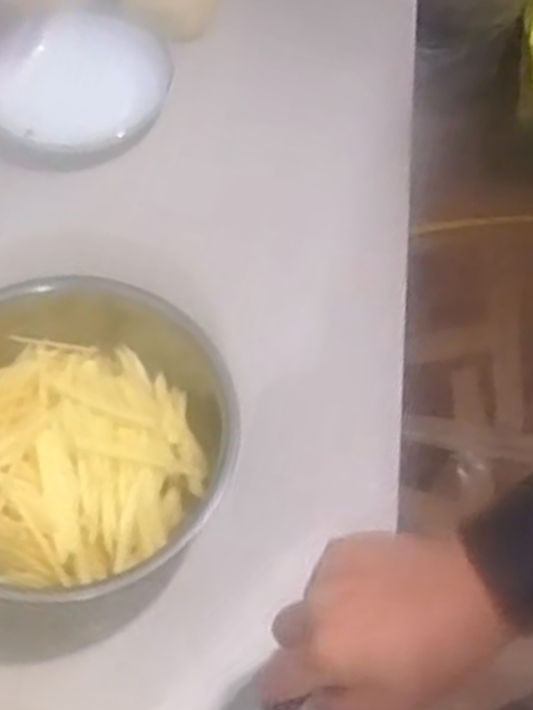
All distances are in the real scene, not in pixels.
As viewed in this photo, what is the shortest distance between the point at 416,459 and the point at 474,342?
0.888 ft

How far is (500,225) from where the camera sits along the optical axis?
75.34 inches

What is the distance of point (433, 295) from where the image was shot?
6.046 ft

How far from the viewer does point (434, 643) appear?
1.578 feet

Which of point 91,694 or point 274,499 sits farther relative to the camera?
point 274,499

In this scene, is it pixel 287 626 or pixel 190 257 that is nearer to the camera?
pixel 287 626

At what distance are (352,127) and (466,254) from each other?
0.984m

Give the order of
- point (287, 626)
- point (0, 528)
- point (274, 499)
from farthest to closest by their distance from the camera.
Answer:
point (274, 499)
point (0, 528)
point (287, 626)

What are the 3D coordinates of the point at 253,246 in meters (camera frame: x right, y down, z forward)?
(-0.012, -0.101, 0.903)

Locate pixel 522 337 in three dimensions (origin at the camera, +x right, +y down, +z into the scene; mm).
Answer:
(467, -35, 1834)

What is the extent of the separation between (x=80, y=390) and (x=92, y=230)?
0.711 feet

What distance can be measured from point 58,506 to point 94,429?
59 millimetres

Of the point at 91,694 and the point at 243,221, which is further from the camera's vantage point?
the point at 243,221

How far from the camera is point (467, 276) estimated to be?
1.874 meters

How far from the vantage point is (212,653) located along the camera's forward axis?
66.2 centimetres

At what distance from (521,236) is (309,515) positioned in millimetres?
1335

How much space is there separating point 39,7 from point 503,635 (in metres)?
0.780

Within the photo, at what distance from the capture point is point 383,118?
95.6cm

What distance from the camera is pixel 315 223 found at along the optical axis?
922mm

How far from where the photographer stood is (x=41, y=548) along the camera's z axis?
63.3 cm

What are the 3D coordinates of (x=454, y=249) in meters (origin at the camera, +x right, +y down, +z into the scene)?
(0.356, -0.203, 1.883)

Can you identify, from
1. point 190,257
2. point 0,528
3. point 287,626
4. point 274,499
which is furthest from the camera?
point 190,257

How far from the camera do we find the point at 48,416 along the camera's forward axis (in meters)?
0.686
